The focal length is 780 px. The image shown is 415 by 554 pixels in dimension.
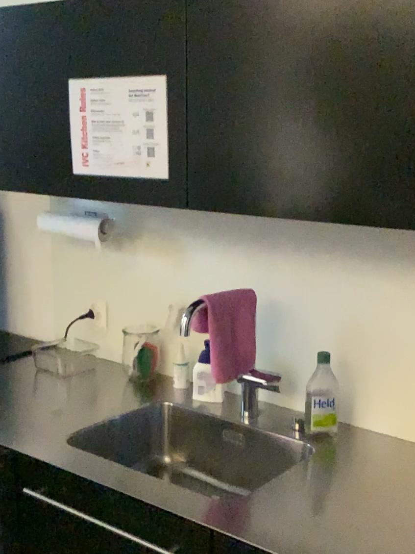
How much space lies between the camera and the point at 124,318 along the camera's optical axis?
7.66 ft

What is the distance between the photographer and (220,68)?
156 cm

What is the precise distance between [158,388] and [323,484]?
68 centimetres

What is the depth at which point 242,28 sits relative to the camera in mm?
1512

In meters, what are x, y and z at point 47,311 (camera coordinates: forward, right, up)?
(2.55, -0.52, -0.11)

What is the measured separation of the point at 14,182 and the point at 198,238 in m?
0.50

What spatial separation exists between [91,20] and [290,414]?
3.44 ft

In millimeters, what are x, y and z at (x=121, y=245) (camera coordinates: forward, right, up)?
(2306, -252, 92)

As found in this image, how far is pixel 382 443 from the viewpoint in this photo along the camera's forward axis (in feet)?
6.08

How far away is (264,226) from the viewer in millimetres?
1970

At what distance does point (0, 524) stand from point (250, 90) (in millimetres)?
1131

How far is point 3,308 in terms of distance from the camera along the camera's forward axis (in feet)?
8.75

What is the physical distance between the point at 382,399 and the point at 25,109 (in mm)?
1114

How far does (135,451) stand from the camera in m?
2.00

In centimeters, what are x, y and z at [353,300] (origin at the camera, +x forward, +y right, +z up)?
(185, 35, -6)

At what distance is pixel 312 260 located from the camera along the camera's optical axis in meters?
1.91

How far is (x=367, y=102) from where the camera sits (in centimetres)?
137
